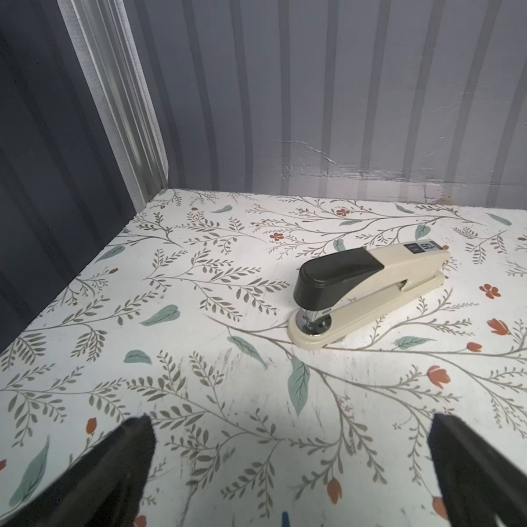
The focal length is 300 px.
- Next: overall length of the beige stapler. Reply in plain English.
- About 14.1 centimetres, I think.
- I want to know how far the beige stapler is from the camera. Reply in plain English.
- I'd say 22.8 centimetres.
